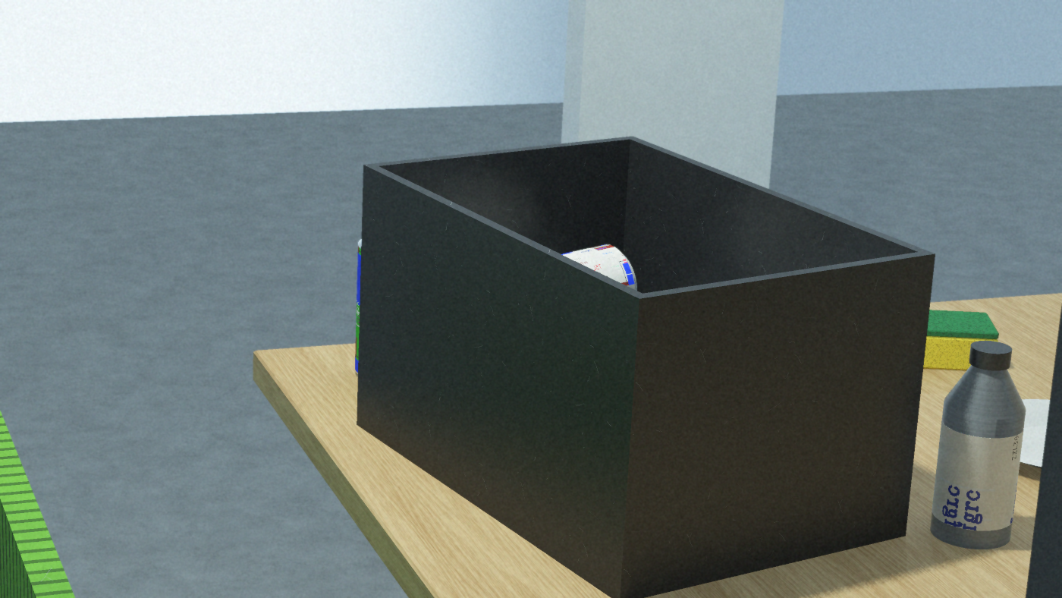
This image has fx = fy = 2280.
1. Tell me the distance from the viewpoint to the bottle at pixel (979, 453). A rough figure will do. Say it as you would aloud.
Five feet
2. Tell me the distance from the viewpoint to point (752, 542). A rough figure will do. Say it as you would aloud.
Five feet
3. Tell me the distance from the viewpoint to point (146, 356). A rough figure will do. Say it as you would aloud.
Fifteen feet
